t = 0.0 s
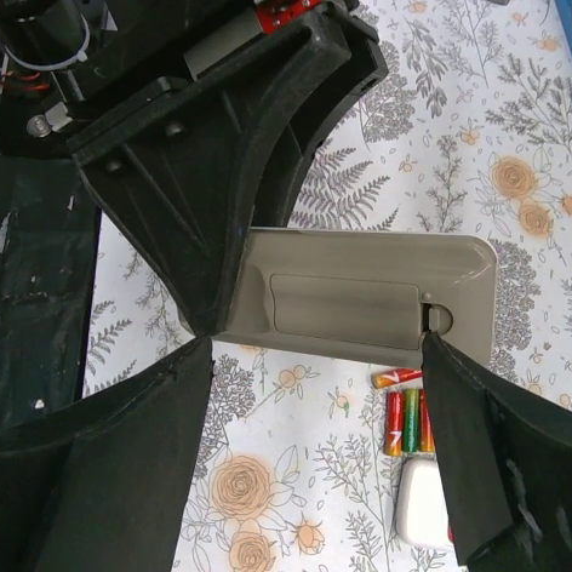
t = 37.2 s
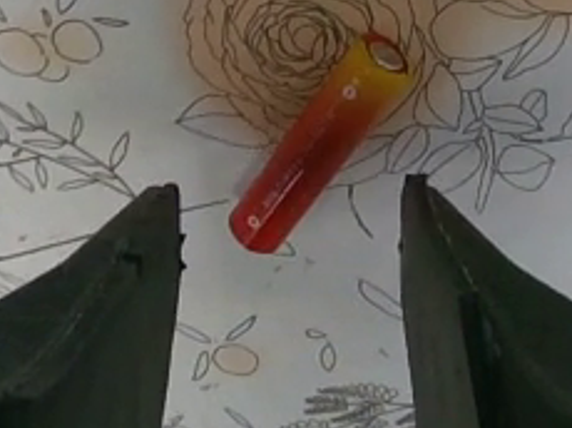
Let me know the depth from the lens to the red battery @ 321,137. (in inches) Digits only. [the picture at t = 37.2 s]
6.0
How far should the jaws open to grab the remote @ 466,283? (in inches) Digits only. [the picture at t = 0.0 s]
1.8
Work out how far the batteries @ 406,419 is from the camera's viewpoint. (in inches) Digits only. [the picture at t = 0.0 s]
13.0
